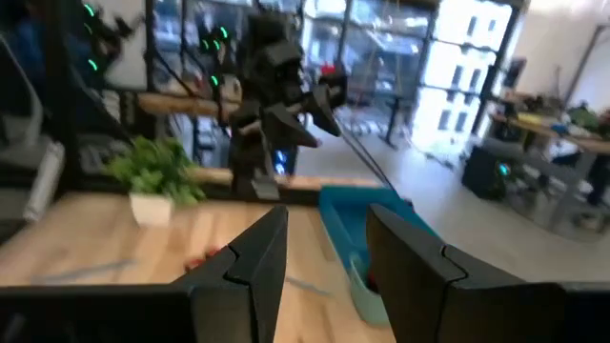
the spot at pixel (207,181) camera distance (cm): 76.8
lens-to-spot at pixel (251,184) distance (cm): 73.5
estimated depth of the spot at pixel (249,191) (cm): 73.3
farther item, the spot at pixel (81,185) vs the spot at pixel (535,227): spot at pixel (535,227)
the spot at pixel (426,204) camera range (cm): 307.4
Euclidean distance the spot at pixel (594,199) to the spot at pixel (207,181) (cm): 364.4
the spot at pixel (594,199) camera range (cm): 287.8
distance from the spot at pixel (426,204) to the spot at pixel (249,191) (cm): 271.5
